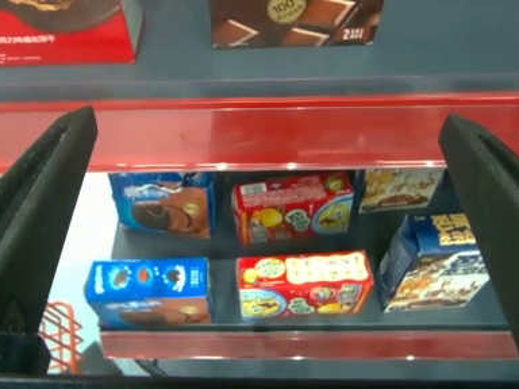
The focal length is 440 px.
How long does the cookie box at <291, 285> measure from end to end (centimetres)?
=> 14.8 centimetres
